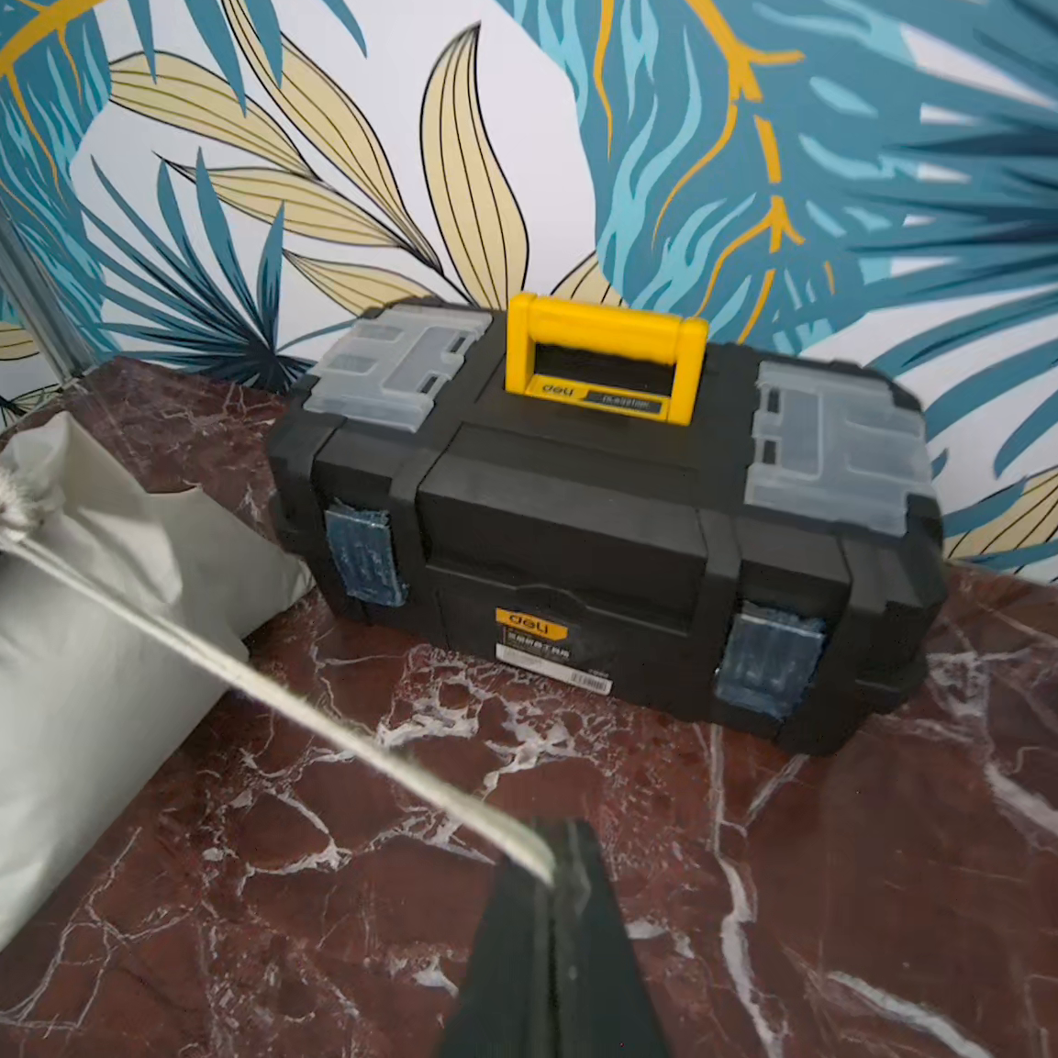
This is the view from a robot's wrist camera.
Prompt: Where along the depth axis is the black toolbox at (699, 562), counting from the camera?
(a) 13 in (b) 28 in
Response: (a) 13 in

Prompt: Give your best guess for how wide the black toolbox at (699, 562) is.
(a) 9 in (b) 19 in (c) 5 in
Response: (a) 9 in

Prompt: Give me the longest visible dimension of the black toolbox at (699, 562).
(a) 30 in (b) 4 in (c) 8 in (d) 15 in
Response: (d) 15 in

